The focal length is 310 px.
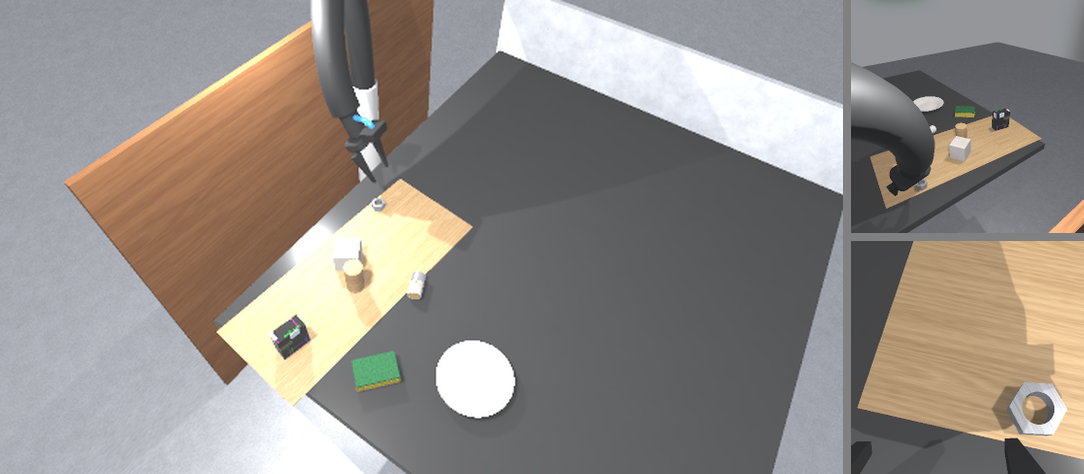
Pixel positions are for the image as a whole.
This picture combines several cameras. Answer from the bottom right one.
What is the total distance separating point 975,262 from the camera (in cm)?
24.3

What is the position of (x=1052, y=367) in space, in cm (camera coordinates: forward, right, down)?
(21.8, 6.2, 0.7)

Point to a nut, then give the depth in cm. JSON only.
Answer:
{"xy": [1051, 403], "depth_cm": 20.0}

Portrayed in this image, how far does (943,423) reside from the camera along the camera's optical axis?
20.8 centimetres

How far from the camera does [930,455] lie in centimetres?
20.3

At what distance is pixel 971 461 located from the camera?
20.2 centimetres

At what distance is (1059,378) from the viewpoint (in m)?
0.22

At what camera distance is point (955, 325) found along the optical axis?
0.23 metres

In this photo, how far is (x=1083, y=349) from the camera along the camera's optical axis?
22.2cm

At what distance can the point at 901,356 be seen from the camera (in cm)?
22.2
